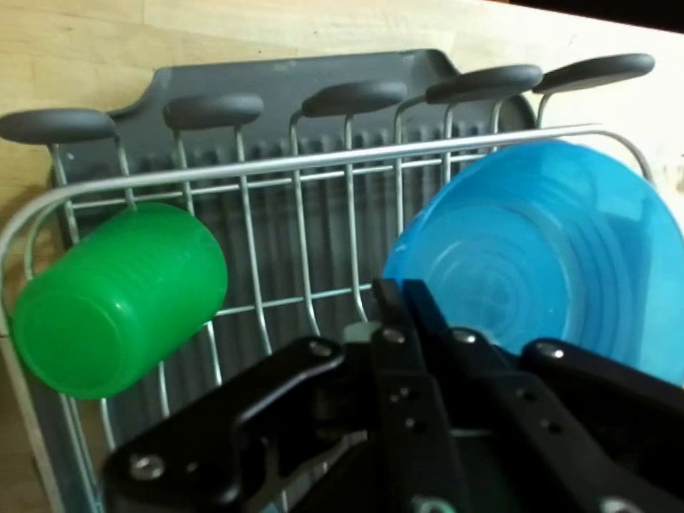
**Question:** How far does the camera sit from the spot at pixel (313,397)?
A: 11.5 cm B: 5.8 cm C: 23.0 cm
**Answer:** A

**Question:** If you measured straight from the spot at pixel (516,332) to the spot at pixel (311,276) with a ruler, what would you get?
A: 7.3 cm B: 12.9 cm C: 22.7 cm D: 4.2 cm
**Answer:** B

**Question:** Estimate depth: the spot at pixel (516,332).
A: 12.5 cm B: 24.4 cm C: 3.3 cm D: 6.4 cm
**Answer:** B

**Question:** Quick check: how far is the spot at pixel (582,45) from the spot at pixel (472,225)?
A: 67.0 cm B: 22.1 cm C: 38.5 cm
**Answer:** B

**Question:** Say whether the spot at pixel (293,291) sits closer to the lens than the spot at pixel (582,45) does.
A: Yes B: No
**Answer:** A

